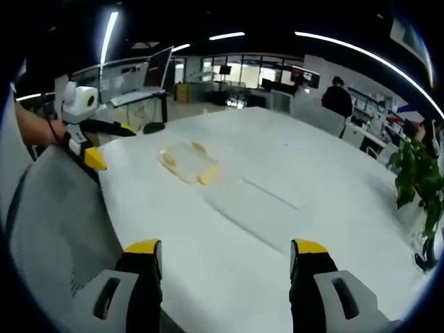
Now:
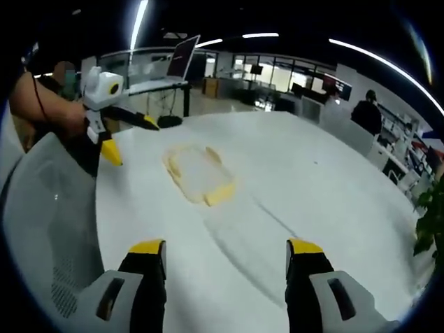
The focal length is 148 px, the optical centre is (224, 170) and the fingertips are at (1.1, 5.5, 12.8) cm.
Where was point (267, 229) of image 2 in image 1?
[255, 197]
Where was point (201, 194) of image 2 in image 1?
[195, 177]
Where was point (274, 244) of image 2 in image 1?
[265, 208]
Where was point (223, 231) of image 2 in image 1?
[219, 201]
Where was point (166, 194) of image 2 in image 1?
[166, 181]
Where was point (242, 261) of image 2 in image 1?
[241, 221]
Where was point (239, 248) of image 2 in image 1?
[235, 212]
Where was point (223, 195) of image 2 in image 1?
[212, 175]
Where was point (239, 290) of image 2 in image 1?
[244, 244]
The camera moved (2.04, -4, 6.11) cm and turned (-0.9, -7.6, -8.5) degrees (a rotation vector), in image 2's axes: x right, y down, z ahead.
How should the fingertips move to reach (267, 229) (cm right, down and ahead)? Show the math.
Match in image 1: (255, 197)
Lens distortion: too large to triangulate
Depth ≈ 22.4 cm
Right of the camera ≈ 7.1 cm
Down from the camera ≈ 9.8 cm
Offset = (right, down, depth) - fingertips = (7.1, 9.8, 22.4) - (1.1, 5.5, 12.8) = (6.0, 4.3, 9.6) cm
Between the fingers? no
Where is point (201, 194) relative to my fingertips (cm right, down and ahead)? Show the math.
Match in image 1: (195, 177)
Lens distortion: small
Without the rotation = (195, 177) rotated by (0.9, 7.6, 8.5) degrees = (214, 172)
Shift in y = 172 - 194 = -22 px
Pixels from centre = 172 - 170 = 2 px
Depth = (focal length × move down - pixels from centre × move ahead) / shift = (148 × (-4) - 2 × 6.11) / (-22) = (-592 - 12.22) / (-22) = -604.22 / (-22) = 27.5 cm
Right of the camera = (x - centre x) × depth / focal length = (201 - 224) × 27.5 / 148 = -4.3 cm
Down from the camera = (y - centre y) × depth / focal length = (194 - 170) × 27.5 / 148 = 4.5 cm
Offset = (right, down, depth) - fingertips = (-4.3, 4.5, 27.5) - (1.1, 5.5, 12.8) = (-5.4, -1.0, 14.7) cm
Between the fingers? no
